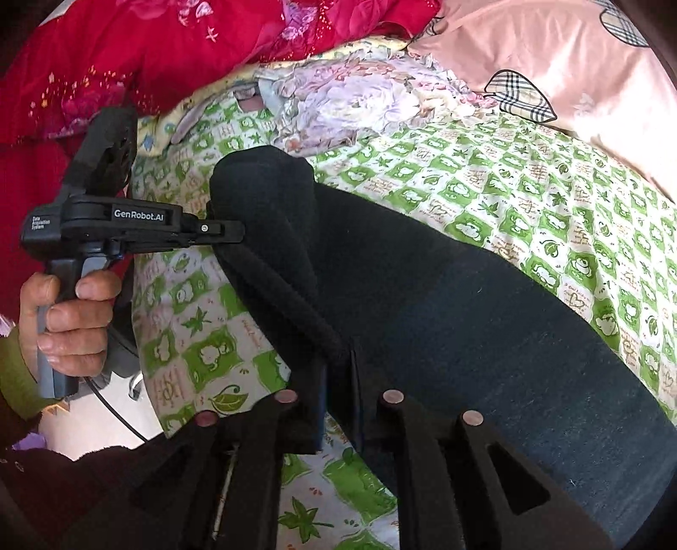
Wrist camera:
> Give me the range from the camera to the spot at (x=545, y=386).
0.093 m
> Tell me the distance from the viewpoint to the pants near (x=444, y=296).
0.143 m
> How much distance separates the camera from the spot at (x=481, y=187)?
0.253 m
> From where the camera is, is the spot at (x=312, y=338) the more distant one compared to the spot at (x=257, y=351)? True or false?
false
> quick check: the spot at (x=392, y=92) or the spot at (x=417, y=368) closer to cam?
the spot at (x=417, y=368)
